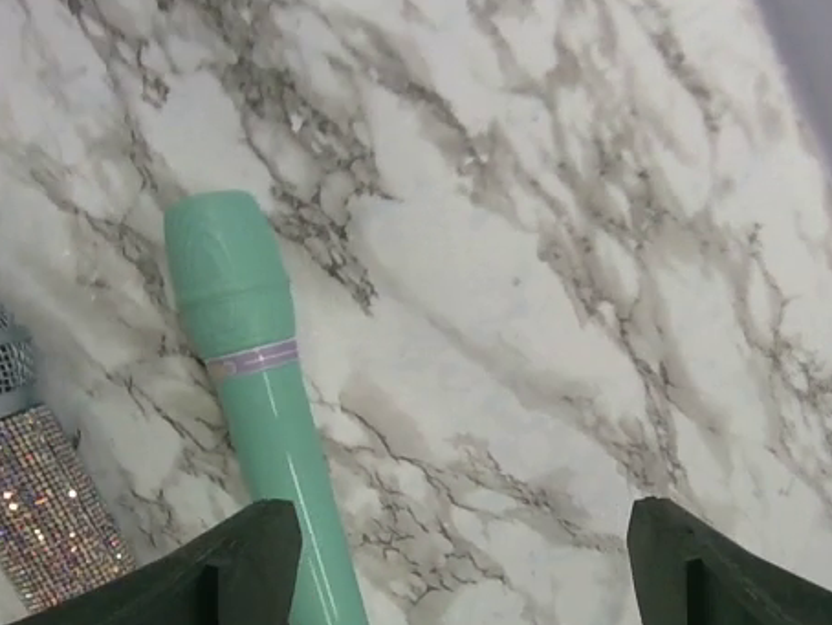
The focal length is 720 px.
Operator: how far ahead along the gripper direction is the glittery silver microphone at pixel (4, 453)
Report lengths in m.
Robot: 0.07 meters
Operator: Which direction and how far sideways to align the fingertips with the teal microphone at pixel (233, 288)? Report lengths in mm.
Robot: left 91 millimeters
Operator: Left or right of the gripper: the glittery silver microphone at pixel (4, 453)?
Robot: left
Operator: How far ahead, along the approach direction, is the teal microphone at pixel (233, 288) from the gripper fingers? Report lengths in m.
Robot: 0.13 meters
